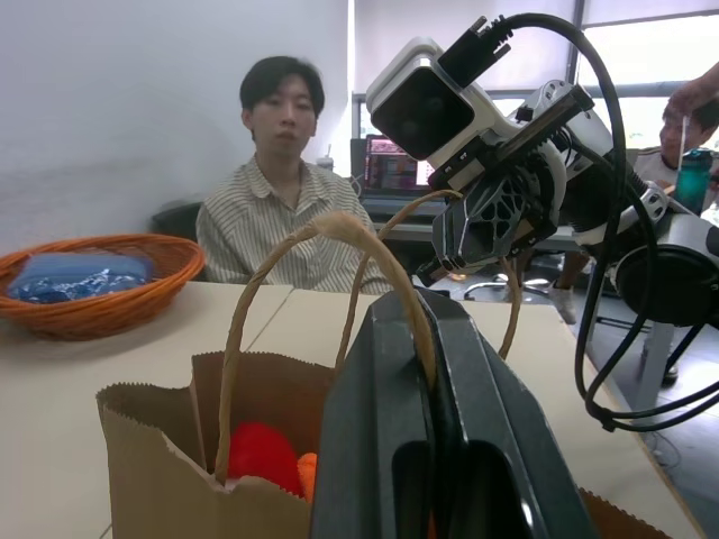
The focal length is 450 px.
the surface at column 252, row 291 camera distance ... 15.0 centimeters
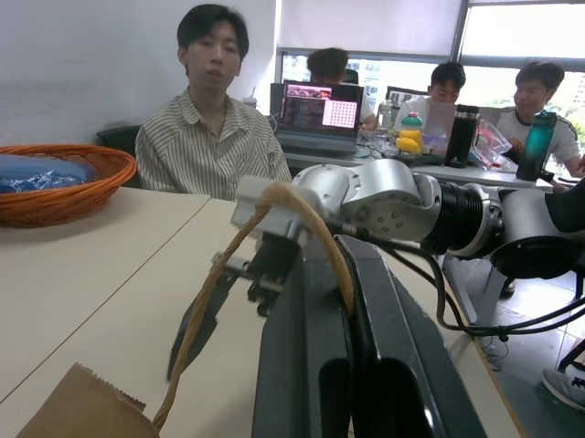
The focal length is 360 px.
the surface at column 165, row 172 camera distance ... 89.1 centimeters
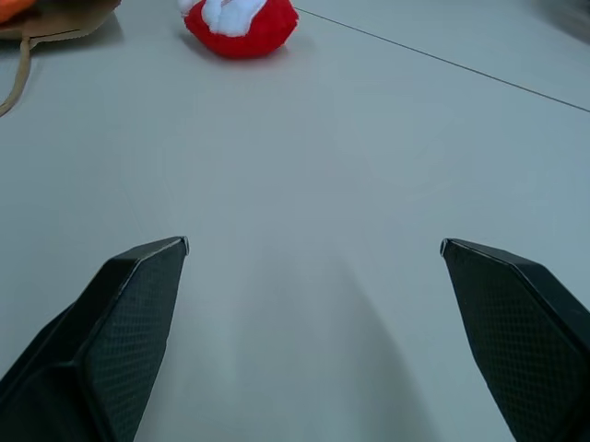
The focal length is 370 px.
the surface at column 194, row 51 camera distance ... 25.4 centimeters
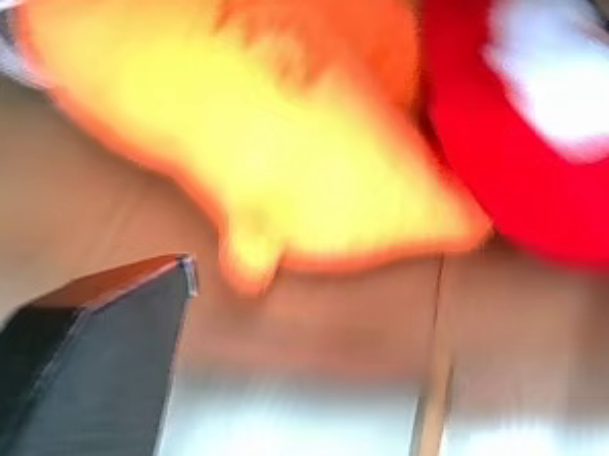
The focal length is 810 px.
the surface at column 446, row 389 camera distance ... 16.5 centimeters
